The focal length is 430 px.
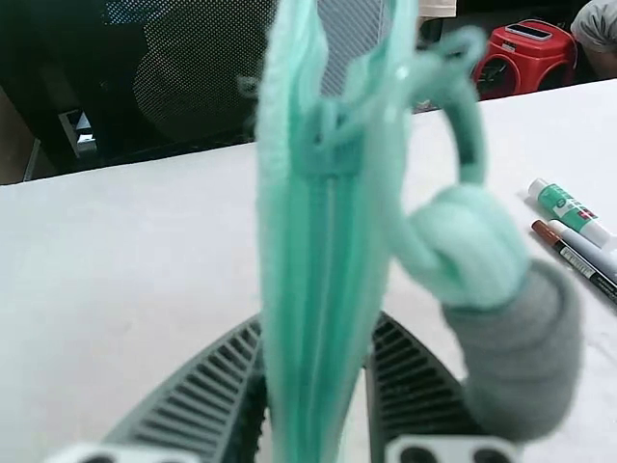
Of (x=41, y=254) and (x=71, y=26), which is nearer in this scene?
(x=41, y=254)

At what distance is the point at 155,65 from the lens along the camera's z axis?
590 mm

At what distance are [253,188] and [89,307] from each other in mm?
157

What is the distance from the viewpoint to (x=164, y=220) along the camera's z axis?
1.181 feet

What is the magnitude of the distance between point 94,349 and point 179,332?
53 mm

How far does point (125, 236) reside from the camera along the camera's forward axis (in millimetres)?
350

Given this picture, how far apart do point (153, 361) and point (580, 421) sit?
23.9 centimetres

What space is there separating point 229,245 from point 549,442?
235 millimetres

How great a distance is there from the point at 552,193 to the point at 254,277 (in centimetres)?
24.2

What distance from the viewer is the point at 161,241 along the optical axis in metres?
0.342

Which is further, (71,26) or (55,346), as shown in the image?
(71,26)

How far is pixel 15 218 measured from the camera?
382 mm

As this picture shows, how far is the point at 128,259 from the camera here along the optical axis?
331 millimetres

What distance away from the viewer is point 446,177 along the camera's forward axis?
39.3 cm

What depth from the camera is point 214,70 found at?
59.7 cm

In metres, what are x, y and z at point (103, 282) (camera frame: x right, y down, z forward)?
(-0.151, 0.036, 0.317)

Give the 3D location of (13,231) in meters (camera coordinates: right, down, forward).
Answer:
(-0.252, -0.001, 0.370)

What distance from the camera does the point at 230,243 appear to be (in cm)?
33.3

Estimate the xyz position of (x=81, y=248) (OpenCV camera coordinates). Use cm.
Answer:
(-18.2, 1.3, 34.6)

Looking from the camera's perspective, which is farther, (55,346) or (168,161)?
(168,161)

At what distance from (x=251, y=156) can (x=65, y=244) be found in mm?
174
